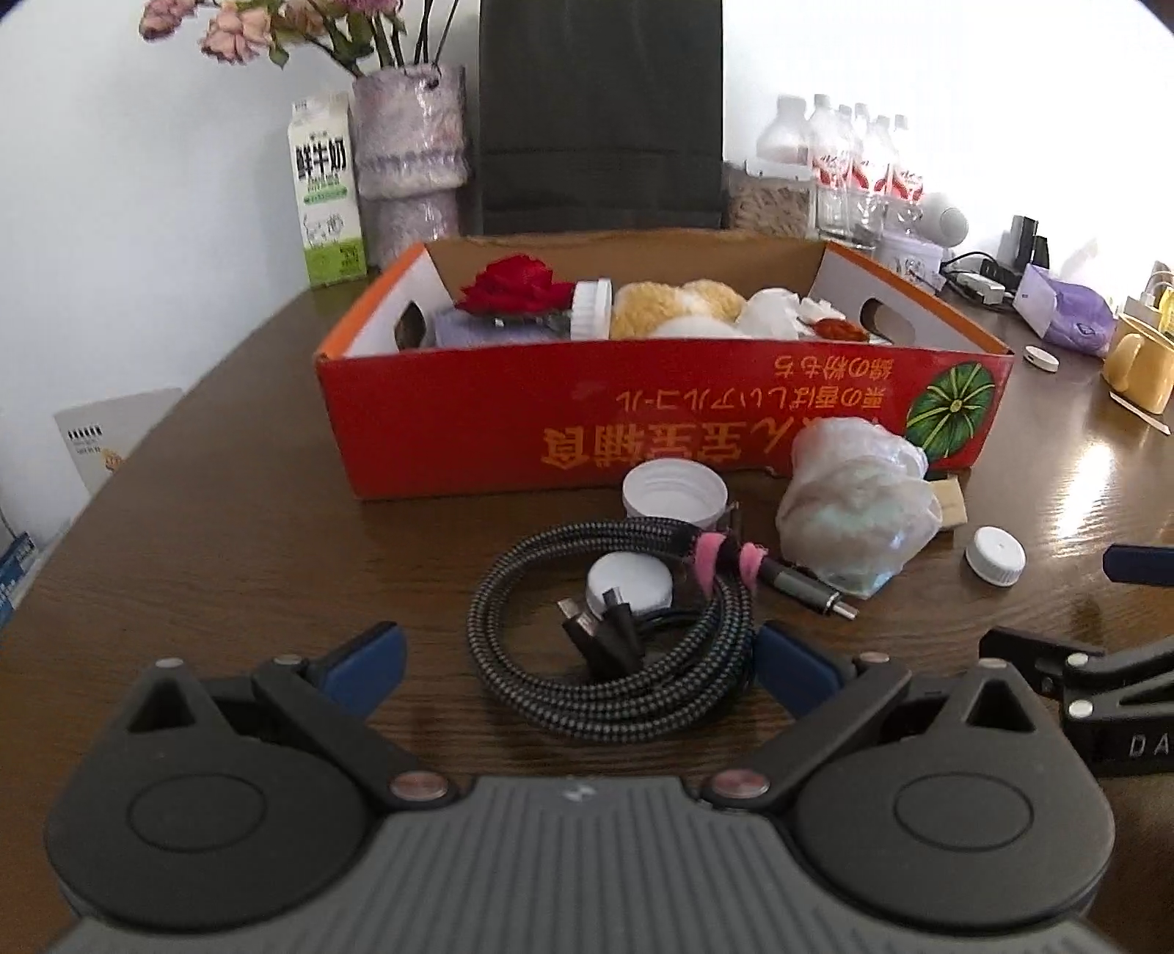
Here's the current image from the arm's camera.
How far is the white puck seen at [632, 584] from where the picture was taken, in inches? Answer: Roughly 7.2in from the viewpoint.
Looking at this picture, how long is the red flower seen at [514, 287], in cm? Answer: around 6.1cm
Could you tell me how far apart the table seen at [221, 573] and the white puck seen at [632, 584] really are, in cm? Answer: About 17.9cm apart.
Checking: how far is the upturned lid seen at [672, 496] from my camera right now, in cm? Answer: Close to 21.3cm.
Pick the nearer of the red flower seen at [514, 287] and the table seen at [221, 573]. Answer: Pretty sure it's the table.
